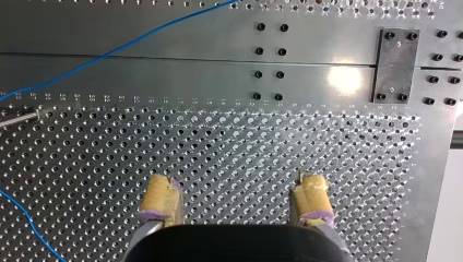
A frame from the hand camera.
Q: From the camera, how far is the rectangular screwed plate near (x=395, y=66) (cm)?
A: 44.1 cm
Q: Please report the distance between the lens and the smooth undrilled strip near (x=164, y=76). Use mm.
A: 436 mm
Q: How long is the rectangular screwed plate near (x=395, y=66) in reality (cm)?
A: 9.6 cm
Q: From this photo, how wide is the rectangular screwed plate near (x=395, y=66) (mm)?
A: 50 mm
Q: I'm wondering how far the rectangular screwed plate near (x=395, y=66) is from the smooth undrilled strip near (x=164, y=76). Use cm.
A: 30.9 cm
